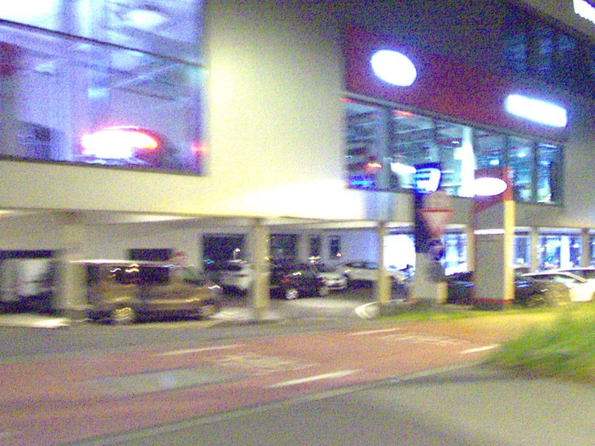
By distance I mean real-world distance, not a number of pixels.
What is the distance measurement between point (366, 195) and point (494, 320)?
726 cm

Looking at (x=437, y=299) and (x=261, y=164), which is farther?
(x=437, y=299)

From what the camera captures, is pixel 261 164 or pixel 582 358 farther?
pixel 261 164

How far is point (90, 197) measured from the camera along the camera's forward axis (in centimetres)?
1367

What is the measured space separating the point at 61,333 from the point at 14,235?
14833mm

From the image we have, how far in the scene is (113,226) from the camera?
2667 centimetres

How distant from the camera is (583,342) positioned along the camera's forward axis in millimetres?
9513

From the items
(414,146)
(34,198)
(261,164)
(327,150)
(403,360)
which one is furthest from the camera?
(414,146)

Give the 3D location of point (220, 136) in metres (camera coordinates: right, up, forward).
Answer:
(-2.13, 2.27, 16.49)

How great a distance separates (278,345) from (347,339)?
4.80 ft

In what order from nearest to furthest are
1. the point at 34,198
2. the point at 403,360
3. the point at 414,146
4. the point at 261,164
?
the point at 403,360
the point at 34,198
the point at 261,164
the point at 414,146

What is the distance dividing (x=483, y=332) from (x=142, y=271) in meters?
10.4

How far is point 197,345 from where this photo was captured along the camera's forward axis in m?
8.84

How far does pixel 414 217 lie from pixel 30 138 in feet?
43.1

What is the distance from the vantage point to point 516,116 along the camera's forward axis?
2782 cm

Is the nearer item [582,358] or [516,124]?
[582,358]

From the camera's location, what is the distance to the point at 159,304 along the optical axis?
18798 millimetres

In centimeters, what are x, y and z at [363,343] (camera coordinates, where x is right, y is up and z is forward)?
(105, -189, 991)

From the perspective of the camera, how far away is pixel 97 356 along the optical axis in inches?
301

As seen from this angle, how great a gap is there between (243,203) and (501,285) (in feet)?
27.2

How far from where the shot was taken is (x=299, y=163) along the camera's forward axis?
61.1 feet

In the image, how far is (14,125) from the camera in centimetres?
1261

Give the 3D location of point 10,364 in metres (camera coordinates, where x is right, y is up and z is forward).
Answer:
(-3.48, -1.64, 6.87)
